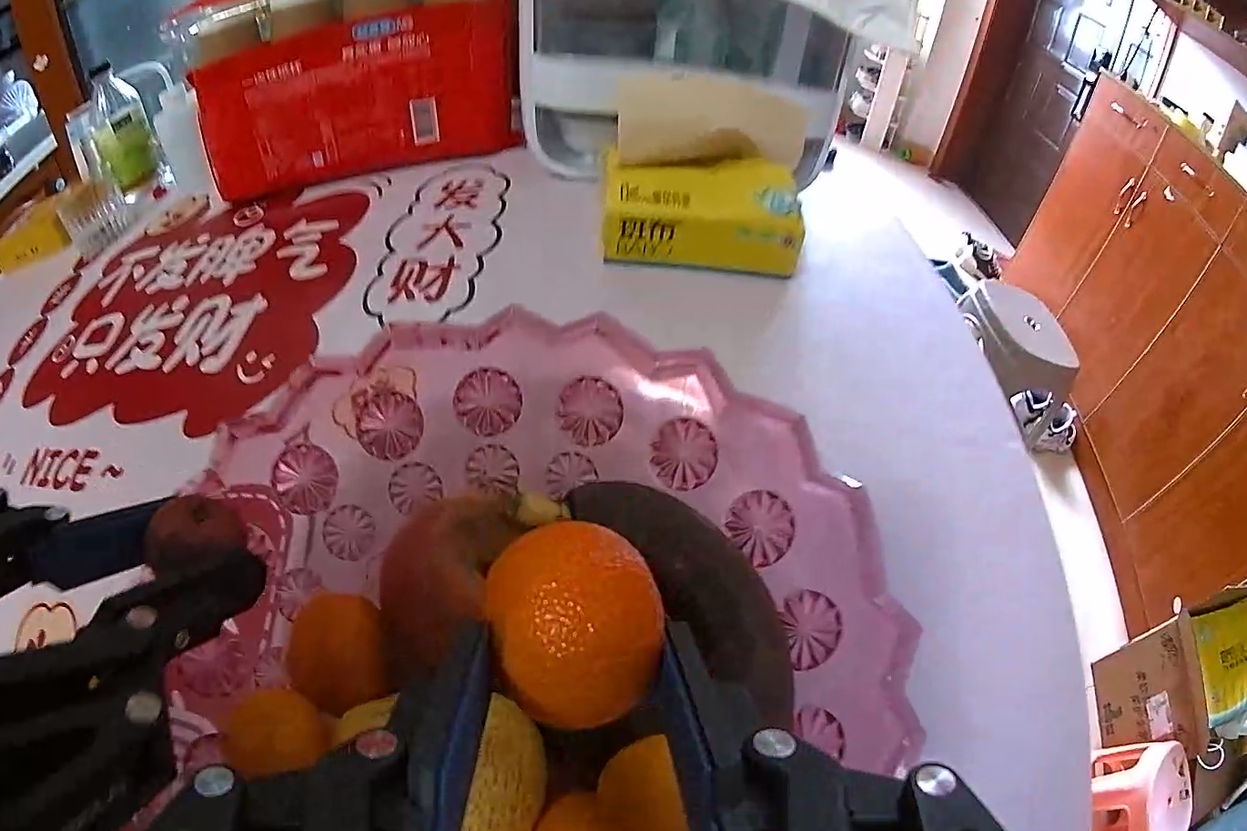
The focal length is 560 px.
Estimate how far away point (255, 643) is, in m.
0.19
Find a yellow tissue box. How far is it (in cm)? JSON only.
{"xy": [704, 217], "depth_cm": 30.9}
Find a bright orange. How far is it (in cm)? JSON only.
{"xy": [575, 626], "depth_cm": 10.4}
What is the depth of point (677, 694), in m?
0.09
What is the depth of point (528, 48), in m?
0.31
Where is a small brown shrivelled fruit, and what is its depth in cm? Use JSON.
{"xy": [193, 535], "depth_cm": 13.3}
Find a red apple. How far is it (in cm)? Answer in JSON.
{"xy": [435, 577], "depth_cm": 17.4}
